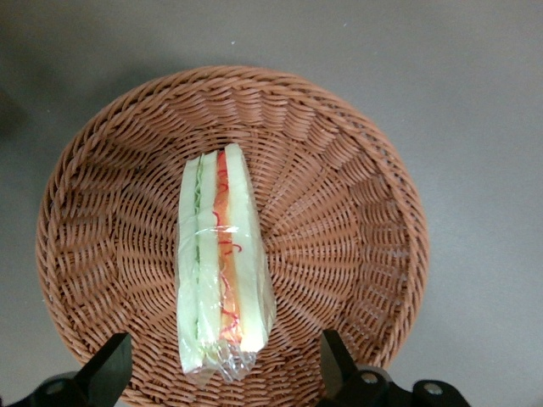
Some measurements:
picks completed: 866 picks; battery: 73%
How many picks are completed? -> 866 picks
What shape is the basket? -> The basket is round.
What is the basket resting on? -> A plain grey surface
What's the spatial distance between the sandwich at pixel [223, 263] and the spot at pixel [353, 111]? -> approximately 5.2 inches
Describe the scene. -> A sandwich in clear plastic wrap lies in a brown woven basket on a plain grey surface. Two black gripper fingers reach in from the bottom edge of the photo.
